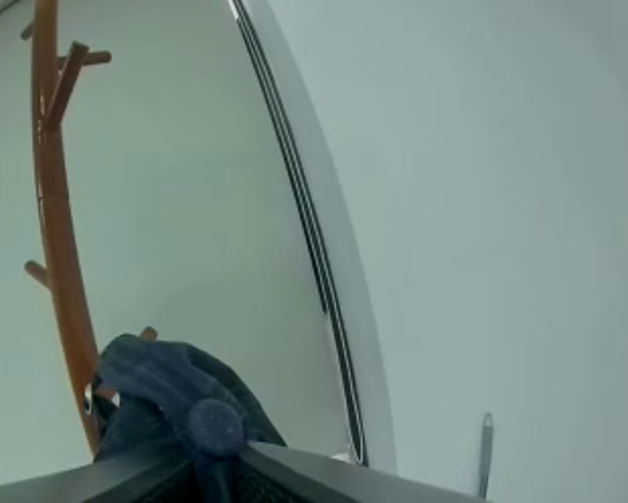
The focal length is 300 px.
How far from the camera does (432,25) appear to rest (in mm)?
594

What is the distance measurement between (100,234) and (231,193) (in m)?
0.366

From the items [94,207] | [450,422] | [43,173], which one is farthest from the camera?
[94,207]

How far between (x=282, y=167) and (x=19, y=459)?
122.4cm

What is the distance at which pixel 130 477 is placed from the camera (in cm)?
5.4

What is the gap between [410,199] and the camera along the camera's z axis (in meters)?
0.541

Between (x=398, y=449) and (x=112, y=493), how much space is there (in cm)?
58.0

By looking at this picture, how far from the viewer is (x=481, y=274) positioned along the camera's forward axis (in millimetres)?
548

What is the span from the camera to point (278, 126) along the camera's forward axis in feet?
2.451

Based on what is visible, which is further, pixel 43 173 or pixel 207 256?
pixel 207 256

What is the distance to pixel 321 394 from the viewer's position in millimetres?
724

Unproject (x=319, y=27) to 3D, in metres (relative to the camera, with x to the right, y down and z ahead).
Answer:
(0.031, -0.443, 0.557)

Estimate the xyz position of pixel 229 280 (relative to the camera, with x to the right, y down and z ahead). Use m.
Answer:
(-0.200, 0.070, 0.713)

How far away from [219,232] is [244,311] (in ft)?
0.665

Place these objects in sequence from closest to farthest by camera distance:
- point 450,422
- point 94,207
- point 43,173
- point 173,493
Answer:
point 173,493 → point 43,173 → point 450,422 → point 94,207

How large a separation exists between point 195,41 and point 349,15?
450 mm

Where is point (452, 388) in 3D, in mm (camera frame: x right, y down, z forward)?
(259, 236, 523)

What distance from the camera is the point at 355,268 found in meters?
0.557

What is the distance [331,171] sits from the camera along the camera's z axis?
55.0 cm

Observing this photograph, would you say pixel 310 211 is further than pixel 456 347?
Yes

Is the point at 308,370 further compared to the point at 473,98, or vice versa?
the point at 308,370

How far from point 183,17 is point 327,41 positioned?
1.726ft

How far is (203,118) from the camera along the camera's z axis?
73.1 cm
